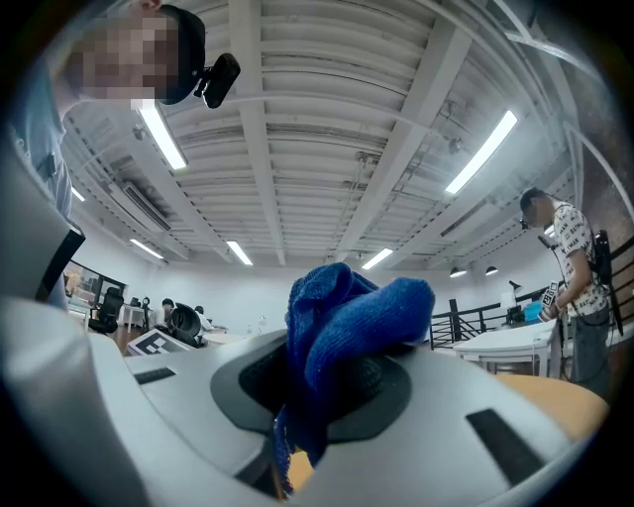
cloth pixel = column 341, row 326
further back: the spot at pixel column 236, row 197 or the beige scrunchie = Beige scrunchie not found
